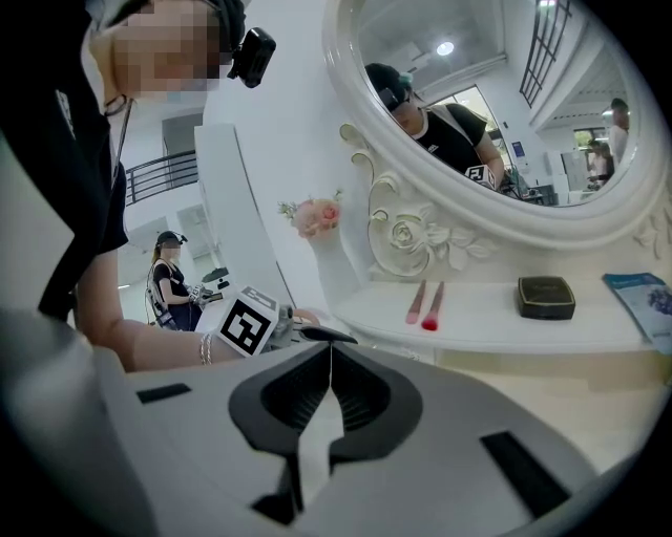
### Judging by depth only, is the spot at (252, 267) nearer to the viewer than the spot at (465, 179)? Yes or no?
no

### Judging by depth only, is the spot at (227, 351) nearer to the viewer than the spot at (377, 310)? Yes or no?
yes

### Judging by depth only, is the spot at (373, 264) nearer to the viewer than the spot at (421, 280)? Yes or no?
no

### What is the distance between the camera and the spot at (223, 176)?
0.719 m

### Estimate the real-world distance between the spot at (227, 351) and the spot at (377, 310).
0.222 m

